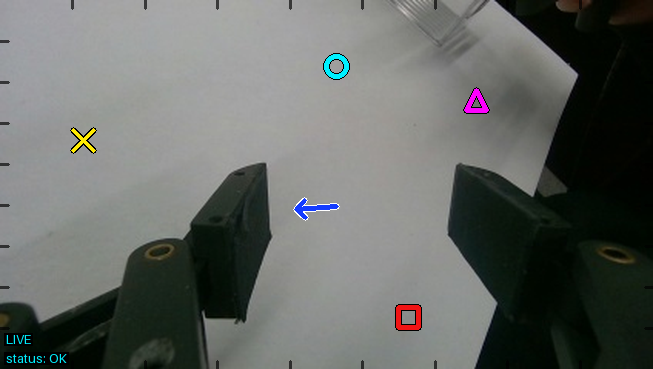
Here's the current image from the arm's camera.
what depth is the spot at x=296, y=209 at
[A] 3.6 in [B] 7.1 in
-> [B]
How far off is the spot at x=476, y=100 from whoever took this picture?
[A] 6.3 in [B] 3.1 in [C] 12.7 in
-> [C]
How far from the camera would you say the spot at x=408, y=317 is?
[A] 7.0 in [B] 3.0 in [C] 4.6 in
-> [A]
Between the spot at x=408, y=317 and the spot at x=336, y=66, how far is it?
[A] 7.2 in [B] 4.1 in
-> [A]
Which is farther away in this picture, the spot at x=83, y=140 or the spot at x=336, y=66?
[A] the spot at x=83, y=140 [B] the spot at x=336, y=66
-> [B]
